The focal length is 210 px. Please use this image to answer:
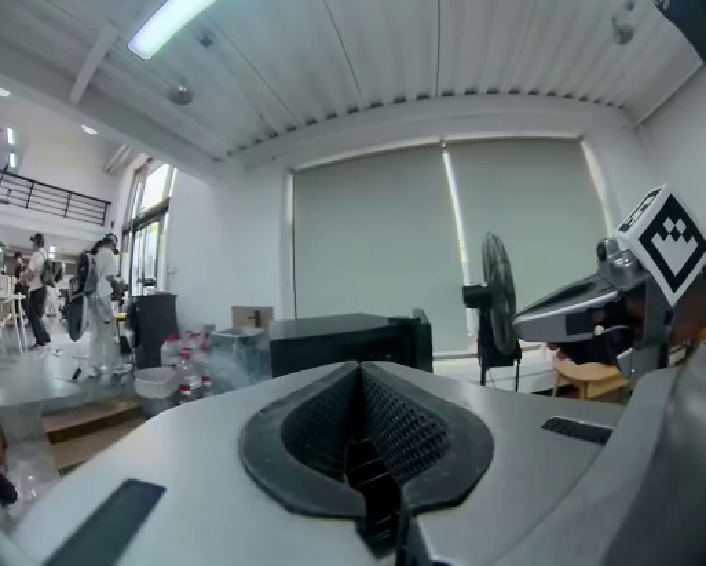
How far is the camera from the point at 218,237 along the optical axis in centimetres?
223.6

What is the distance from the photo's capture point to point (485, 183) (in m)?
1.70

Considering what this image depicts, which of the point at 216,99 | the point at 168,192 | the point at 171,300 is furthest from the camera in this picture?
the point at 168,192

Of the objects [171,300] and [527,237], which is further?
[171,300]

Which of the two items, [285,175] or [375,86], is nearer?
[375,86]

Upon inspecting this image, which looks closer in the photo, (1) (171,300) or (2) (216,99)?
(2) (216,99)

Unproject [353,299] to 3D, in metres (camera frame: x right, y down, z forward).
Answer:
(0.000, 0.163, 2.048)

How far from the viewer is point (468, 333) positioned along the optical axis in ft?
5.85

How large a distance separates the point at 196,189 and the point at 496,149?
3848 mm

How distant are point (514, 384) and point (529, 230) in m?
1.42

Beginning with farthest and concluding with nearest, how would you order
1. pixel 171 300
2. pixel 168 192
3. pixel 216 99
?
1. pixel 168 192
2. pixel 171 300
3. pixel 216 99

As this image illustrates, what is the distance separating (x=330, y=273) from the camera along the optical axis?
210.1 centimetres

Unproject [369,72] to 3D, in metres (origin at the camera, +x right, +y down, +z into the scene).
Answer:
(0.137, -1.746, 1.231)

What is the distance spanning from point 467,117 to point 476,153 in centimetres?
37.9

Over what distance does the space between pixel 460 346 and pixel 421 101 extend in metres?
2.41

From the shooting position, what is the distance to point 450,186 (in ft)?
5.87

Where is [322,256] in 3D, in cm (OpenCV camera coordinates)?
(-31.3, -26.8, 212.4)

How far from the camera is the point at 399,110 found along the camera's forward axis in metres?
1.61

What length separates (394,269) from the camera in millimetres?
1944

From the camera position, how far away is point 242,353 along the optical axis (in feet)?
5.00

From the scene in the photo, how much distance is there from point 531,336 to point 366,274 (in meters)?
1.86

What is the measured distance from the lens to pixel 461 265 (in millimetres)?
1788

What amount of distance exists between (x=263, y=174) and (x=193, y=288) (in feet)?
5.66
